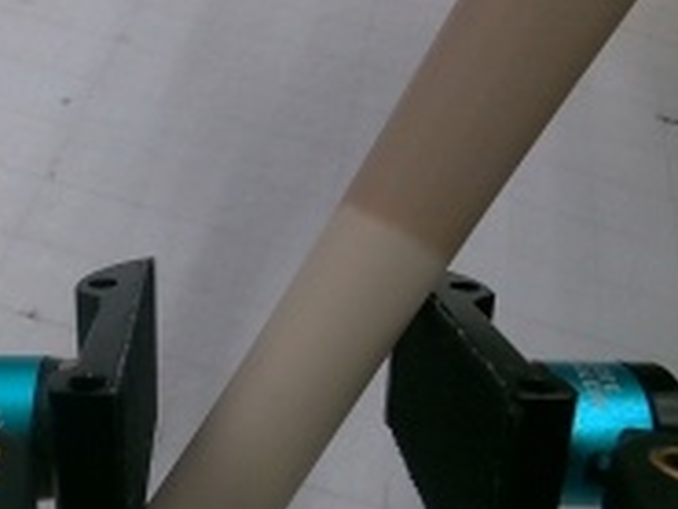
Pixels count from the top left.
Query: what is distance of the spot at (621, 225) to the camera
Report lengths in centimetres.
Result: Somewhere near 23.7 centimetres.
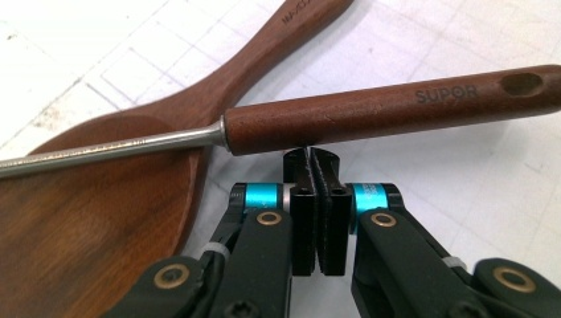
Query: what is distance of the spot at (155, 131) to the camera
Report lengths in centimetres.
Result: Somewhere near 11.2 centimetres.
